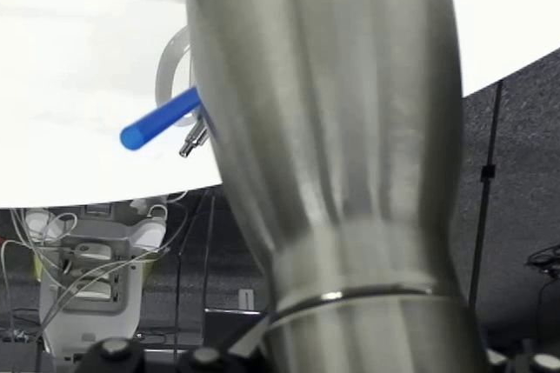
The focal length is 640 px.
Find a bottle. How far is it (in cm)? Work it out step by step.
Location: (331, 114)
Opposite edges: (233, 209), (456, 184)
Span in the image = √((456 - 233)² + (209 - 184)²) = 224 px
True span ≈ 4.6 cm
Distance from the camera = focal length × true span / span in the image = 640 × 4.6 / 224 = 13.1 cm
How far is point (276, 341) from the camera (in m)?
0.12
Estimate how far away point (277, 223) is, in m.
0.13
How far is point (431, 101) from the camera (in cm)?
12.7
